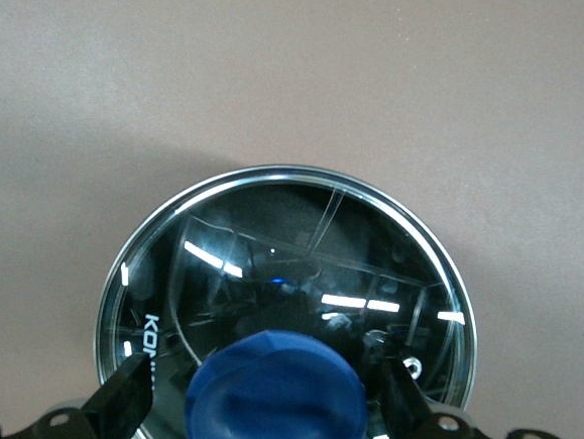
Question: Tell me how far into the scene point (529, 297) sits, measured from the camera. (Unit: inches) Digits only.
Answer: 10.2

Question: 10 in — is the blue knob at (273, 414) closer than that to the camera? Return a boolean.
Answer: true

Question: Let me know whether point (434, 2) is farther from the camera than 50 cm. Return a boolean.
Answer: false

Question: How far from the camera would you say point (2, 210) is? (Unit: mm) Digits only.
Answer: 256

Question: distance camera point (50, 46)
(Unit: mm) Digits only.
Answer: 246

